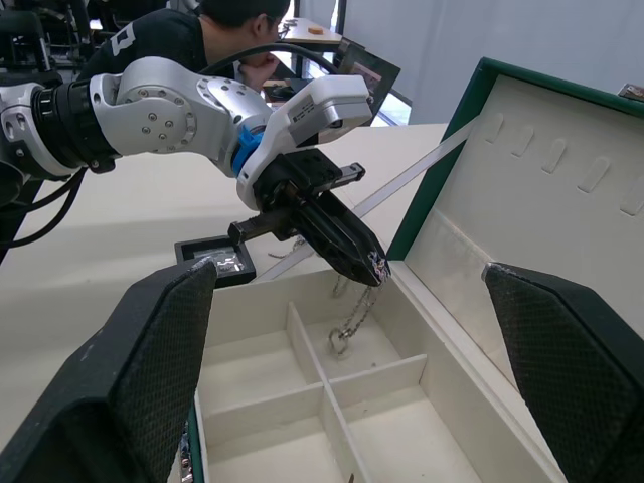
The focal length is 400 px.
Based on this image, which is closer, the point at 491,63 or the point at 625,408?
the point at 625,408

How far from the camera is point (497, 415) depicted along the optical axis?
223 millimetres

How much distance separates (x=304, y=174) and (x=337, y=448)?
0.562ft

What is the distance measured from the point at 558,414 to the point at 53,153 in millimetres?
321

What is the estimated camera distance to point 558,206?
0.737 feet

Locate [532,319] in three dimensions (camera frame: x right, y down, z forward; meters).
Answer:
(0.044, 0.016, 0.081)

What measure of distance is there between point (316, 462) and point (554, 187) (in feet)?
0.71

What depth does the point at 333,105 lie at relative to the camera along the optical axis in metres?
0.22

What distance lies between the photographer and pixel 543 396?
7.8cm

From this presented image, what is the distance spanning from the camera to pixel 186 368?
79mm

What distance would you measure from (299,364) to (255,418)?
0.06 meters

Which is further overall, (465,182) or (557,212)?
(465,182)

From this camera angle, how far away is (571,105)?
0.22m

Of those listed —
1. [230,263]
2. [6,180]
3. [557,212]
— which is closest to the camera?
[557,212]

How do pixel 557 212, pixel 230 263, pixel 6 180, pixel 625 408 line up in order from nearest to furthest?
pixel 625 408 → pixel 557 212 → pixel 6 180 → pixel 230 263

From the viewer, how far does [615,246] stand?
0.20m

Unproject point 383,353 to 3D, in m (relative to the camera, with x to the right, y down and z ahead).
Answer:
(0.049, 0.088, 0.310)

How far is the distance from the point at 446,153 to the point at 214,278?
0.24 meters

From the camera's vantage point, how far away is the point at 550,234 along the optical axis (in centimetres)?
22.7

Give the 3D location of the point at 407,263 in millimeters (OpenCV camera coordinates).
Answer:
(71, 18, 330)

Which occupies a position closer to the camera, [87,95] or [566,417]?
[566,417]

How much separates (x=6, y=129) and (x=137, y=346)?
0.28 metres

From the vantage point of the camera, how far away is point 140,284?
7.5cm
